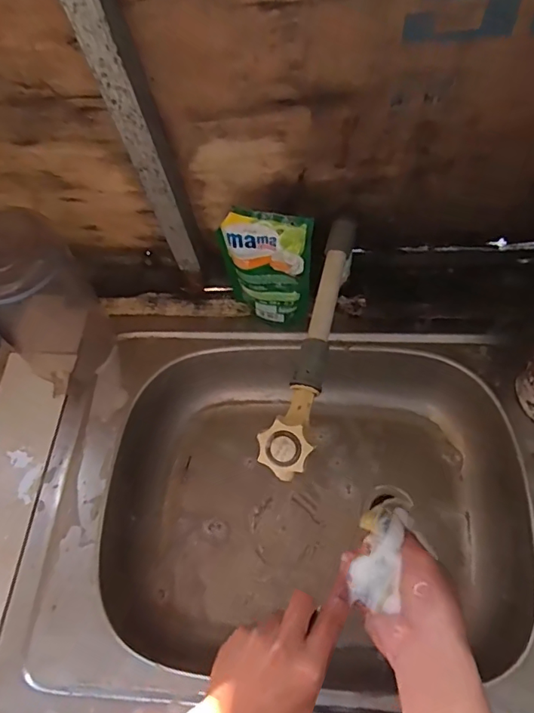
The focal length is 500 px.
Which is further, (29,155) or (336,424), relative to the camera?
(336,424)

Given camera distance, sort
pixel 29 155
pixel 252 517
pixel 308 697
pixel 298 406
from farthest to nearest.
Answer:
pixel 252 517 > pixel 29 155 > pixel 298 406 > pixel 308 697

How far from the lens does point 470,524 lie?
0.63m

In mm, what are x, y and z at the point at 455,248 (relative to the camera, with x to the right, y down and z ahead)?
(254, -146, 677)

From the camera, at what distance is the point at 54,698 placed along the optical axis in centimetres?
48.1

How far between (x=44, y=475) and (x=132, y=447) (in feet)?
0.34

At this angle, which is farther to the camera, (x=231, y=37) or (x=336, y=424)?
(x=336, y=424)

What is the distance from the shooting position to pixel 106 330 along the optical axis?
685mm

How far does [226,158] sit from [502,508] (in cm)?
49.8

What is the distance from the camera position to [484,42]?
41.5 centimetres

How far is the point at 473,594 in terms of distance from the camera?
1.940 ft

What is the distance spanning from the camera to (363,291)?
680 mm

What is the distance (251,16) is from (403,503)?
43.1cm

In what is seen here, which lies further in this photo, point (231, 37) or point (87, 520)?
point (87, 520)

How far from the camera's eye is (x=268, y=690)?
1.130 ft

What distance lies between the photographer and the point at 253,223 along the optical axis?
1.845ft

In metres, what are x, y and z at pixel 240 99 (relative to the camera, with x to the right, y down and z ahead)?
(-0.025, -0.241, 0.471)

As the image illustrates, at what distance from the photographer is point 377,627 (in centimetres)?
38.2

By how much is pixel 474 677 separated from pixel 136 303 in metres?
0.57

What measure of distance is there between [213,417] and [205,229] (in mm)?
260

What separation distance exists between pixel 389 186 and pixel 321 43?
0.634 feet

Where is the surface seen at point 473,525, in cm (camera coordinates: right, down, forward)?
(25.7, 21.0, 62.3)

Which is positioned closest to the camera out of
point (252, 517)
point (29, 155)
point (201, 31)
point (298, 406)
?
point (201, 31)
